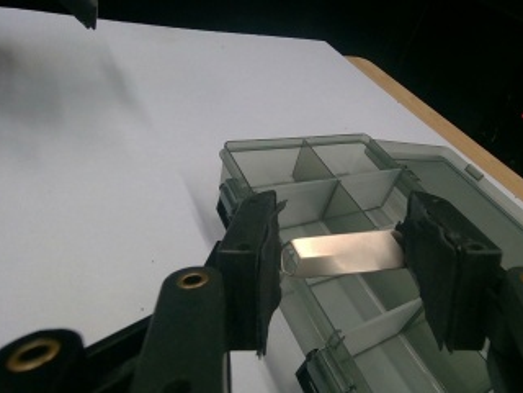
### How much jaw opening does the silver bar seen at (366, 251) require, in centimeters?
about 1.0 cm

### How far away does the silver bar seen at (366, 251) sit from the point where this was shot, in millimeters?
about 92 mm

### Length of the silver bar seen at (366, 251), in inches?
about 1.2 in

